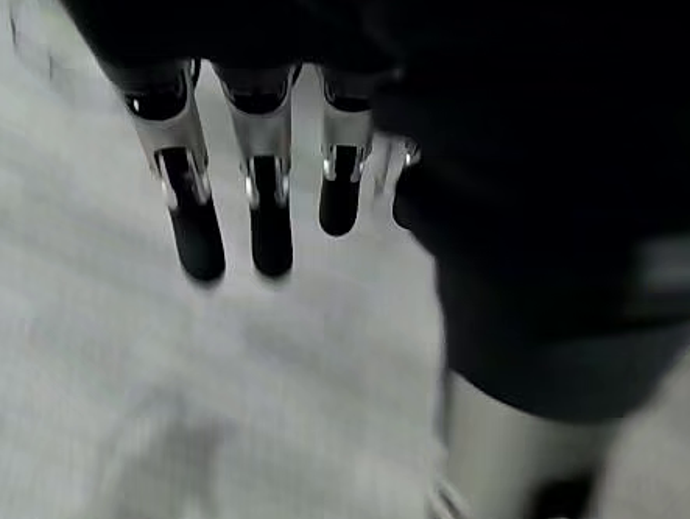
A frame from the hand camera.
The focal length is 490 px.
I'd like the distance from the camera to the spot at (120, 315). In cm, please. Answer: around 66 centimetres
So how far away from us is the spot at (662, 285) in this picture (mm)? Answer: around 74 millimetres
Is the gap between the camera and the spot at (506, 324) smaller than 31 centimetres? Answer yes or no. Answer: yes
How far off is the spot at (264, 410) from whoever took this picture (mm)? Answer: around 620 millimetres
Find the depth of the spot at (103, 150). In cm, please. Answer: around 79 centimetres
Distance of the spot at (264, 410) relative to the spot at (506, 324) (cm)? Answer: around 54 centimetres
